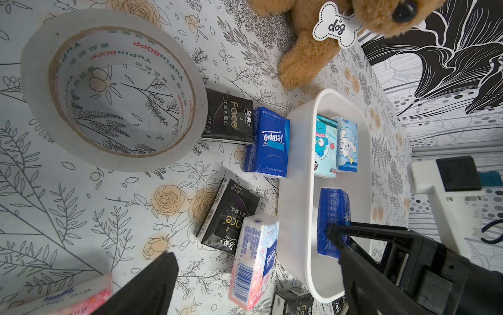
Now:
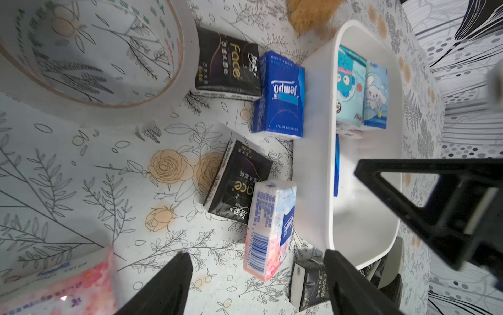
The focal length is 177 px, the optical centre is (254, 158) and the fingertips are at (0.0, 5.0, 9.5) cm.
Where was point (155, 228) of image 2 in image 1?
[150, 257]
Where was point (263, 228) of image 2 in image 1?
[248, 260]
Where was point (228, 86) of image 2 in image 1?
[226, 134]
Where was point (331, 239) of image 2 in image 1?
[308, 271]
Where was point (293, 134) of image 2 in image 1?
[278, 175]
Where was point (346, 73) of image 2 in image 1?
[321, 136]
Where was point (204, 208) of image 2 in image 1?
[197, 239]
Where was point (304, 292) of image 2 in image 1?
out of view
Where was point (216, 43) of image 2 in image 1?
[219, 101]
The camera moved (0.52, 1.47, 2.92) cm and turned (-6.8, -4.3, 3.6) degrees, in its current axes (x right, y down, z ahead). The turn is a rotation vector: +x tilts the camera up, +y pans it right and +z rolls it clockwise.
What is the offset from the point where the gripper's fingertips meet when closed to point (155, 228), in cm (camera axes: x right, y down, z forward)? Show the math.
In image 1: (150, 257)
Lens distortion: small
Corrected for the turn = (150, 257) rotated by (6.8, 4.3, -3.6) degrees = (177, 233)
Disparity in x = 177 - 155 = 22 px
Pixels from centre = 177 - 254 = -77 px
Depth = (focal length * move right - pixels from centre * move ahead) / disparity = (177 * 0.52 - (-77) * 2.92) / 22 = (92.04 - (-224.84)) / 22 = 316.88 / 22 = 14.4 cm
Right of the camera ~ -8.1 cm
Down from the camera ~ 5.3 cm
Offset = (right, down, depth) - fingertips = (-8.1, 5.3, 14.4) - (0.0, 5.0, 9.5) = (-8.1, 0.3, 4.9) cm
Between the fingers? no
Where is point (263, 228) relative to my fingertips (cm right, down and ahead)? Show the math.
In image 1: (248, 260)
Lens distortion: small
Corrected for the turn = (248, 260) rotated by (6.8, 4.3, -3.6) degrees = (267, 234)
Disparity in y = 234 - 228 = 6 px, too small to triangulate
Depth by eye ~ 15.0 cm
Right of the camera ~ 0.7 cm
Down from the camera ~ 5.5 cm
Offset = (right, down, depth) - fingertips = (0.7, 5.5, 15.0) - (0.0, 5.0, 9.5) = (0.7, 0.5, 5.5) cm
Between the fingers? no
